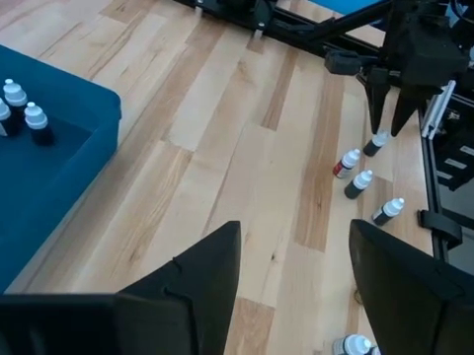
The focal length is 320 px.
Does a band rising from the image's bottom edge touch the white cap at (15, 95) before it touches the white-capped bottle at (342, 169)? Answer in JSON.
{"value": "no"}
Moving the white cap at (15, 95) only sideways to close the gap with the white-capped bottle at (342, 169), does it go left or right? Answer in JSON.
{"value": "right"}
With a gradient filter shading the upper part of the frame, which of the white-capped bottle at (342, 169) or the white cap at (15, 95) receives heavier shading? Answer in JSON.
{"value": "the white cap"}
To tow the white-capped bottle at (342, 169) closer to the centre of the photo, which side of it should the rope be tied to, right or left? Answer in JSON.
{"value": "left"}
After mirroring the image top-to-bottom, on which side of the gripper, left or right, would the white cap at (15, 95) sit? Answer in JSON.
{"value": "left"}
